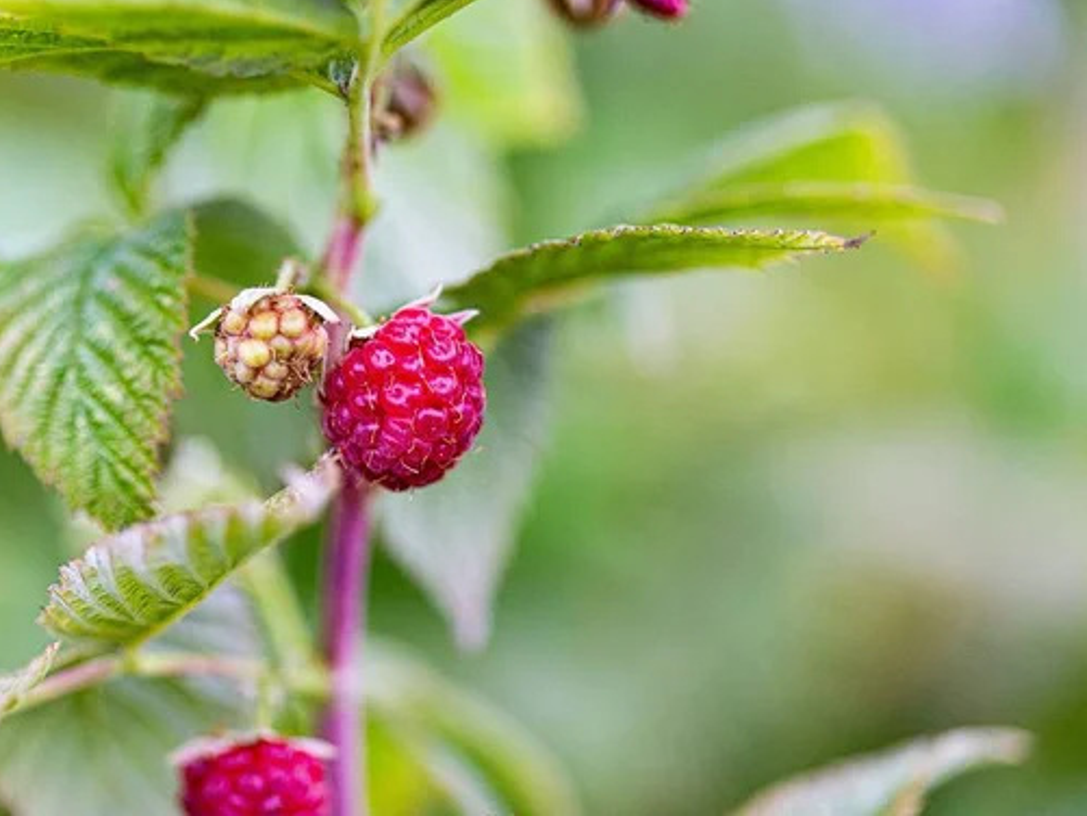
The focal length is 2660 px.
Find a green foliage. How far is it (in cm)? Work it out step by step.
Position in the image: (619, 257)
Edge pixels: (445, 291), (858, 239)
Apparent size = sqrt((858 - 445)^2 + (291 - 239)^2) = 416 px
True size ≈ 4.9 cm
Distance from the camera = focal length * true size / apparent size = 2660 * 4.9 / 416 = 31.3 cm
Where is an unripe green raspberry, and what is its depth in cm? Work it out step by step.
Position in the image: (270, 341)
Edge pixels: (194, 337), (326, 339)
Apparent size = sqrt((326 - 194)^2 + (339 - 337)^2) = 132 px
True size ≈ 1.5 cm
Distance from the camera = focal length * true size / apparent size = 2660 * 1.5 / 132 = 30.2 cm
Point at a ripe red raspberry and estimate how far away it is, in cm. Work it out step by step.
Position in the image: (406, 400)
Edge pixels: (365, 476), (450, 320)
Apparent size = sqrt((450 - 365)^2 + (476 - 320)^2) = 178 px
True size ≈ 2.0 cm
Distance from the camera = focal length * true size / apparent size = 2660 * 2.0 / 178 = 29.9 cm
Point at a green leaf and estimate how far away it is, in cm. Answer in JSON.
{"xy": [48, 57], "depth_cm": 29.5}
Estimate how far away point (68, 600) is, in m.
0.286
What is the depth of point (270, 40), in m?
0.292
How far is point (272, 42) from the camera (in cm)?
29.3
